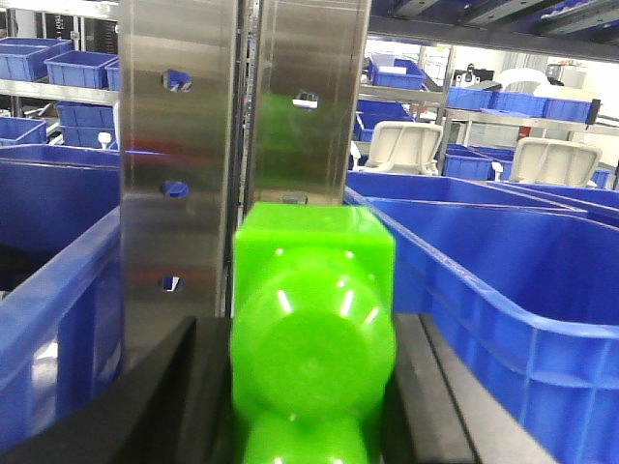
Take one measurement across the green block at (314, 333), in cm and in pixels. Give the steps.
Actual span ~ 3.0 cm
Endpoints: (232, 333), (393, 333)
Span in the image = 393 - 232 = 161 px
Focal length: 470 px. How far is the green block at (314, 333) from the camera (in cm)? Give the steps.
Distance from the camera = focal length * actual span / span in the image = 470 * 3.0 / 161 = 8.8 cm
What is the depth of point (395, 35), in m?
0.899
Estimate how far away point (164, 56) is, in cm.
20.0
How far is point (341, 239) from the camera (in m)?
0.100
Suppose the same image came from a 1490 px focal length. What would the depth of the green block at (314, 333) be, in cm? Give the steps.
Distance from the camera = focal length * actual span / span in the image = 1490 * 3.0 / 161 = 27.8 cm
